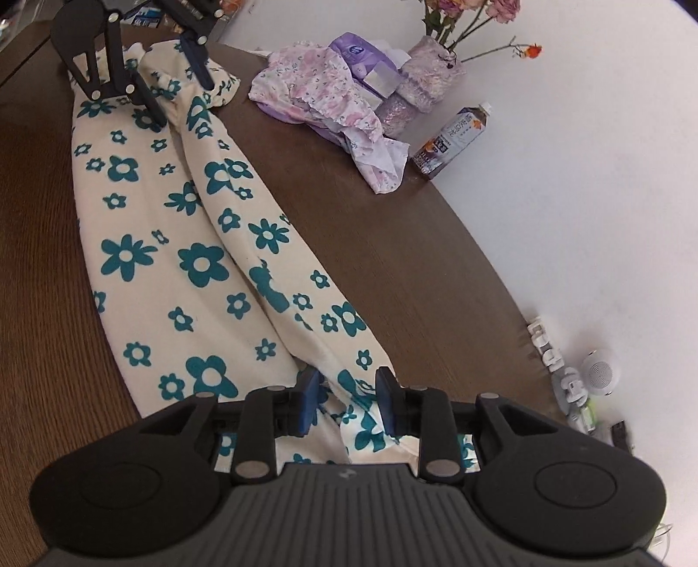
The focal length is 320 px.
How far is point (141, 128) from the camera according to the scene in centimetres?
19.6

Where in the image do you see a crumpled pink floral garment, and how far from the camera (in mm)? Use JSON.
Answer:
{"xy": [323, 93], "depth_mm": 390}

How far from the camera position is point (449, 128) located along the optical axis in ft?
1.88

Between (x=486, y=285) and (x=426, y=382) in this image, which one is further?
(x=486, y=285)

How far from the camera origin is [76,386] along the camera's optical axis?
10.5cm

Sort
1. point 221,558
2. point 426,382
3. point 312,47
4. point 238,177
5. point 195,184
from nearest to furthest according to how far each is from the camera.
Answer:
point 221,558 → point 195,184 → point 238,177 → point 426,382 → point 312,47

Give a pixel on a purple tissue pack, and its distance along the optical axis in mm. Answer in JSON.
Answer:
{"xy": [356, 52], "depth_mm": 494}

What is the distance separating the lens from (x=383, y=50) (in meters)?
0.52

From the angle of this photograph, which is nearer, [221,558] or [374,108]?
[221,558]

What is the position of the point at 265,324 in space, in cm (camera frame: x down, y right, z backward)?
(1.7, -4.8, -18.3)

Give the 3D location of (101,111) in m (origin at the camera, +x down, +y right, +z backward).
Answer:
(-0.145, -0.195, -0.170)

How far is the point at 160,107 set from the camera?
0.664 ft

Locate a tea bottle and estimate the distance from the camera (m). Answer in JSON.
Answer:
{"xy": [456, 139], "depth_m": 0.574}

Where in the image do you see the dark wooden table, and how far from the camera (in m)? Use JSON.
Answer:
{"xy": [415, 261], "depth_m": 0.384}

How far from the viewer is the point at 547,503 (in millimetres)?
40

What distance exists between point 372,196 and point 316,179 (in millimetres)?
97

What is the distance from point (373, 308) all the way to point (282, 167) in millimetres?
173

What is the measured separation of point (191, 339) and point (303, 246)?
4.81 inches

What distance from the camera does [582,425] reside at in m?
0.44

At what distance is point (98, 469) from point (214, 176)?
0.19 m

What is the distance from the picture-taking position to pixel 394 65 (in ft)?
1.66
